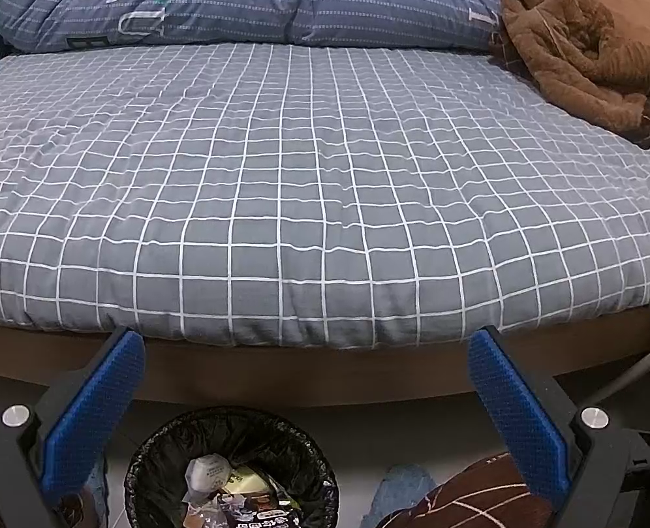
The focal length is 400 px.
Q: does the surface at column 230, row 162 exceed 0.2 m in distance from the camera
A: yes
